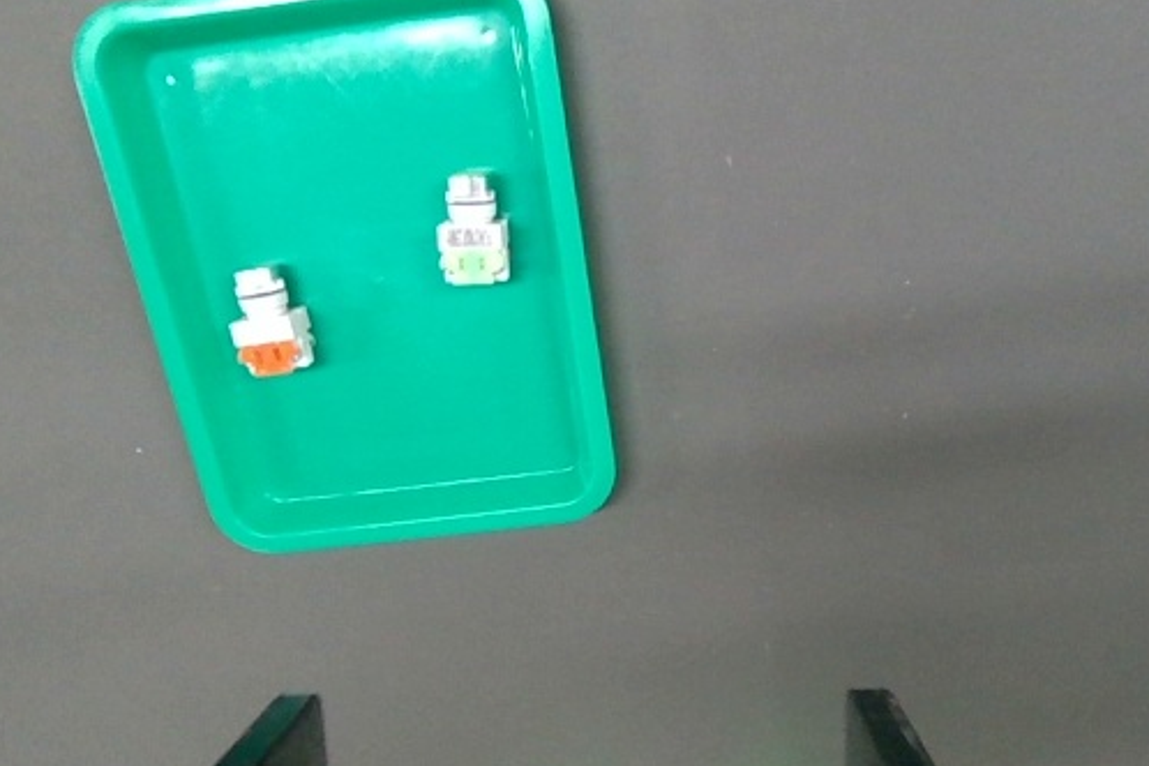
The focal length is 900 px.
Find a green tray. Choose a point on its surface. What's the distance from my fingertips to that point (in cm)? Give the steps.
Where the fingertips would meet: pixel (590, 751), depth ≈ 16.4 cm
Green tray: pixel (282, 125), depth ≈ 51.8 cm
Ahead = object depth - fingertip depth = 51.8 - 16.4 = 35.4 cm
Right of the fingertips ≈ -20.1 cm
Down from the fingertips ≈ -23.0 cm
Straight-line distance = √(ahead² + right² + down²) = √(35.4² + (-20.1)² + (-23.0)²) = 46.8 cm
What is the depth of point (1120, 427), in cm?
57.7
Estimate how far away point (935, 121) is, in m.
0.515
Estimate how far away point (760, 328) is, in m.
0.557
